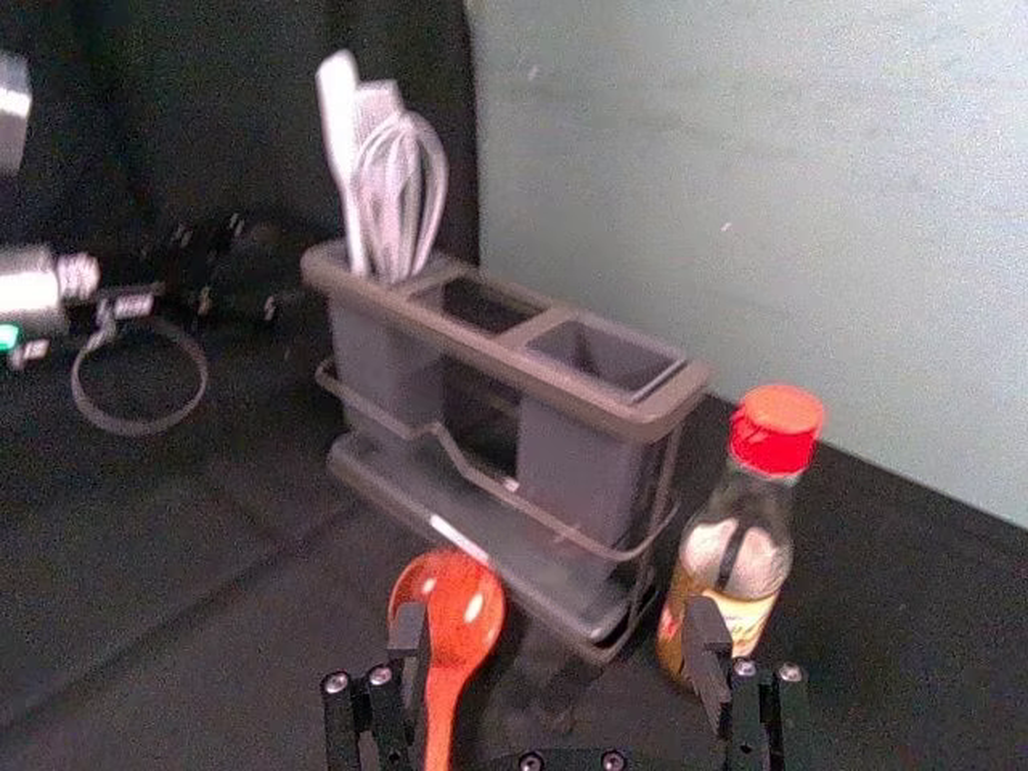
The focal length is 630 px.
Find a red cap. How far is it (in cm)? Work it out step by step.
Position in the image: (779, 418)
Edges: (760, 471), (789, 386)
Apparent span = sqrt((789 - 760)^2 + (471 - 386)^2) = 90 px
Physical span: about 3.6 cm
Distance = focal length * physical span / apparent span = 630 * 3.6 / 90 = 25.2 cm
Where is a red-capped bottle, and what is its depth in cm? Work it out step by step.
Position in the image: (736, 542)
Edges: (690, 521), (792, 549)
Apparent span = sqrt((792 - 690)^2 + (549 - 521)^2) = 106 px
Physical span: about 4.4 cm
Distance = focal length * physical span / apparent span = 630 * 4.4 / 106 = 26.2 cm
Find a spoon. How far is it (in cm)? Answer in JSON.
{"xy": [461, 593], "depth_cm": 34.5}
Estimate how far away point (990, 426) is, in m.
0.70
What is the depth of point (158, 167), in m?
0.80
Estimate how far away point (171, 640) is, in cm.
33.5
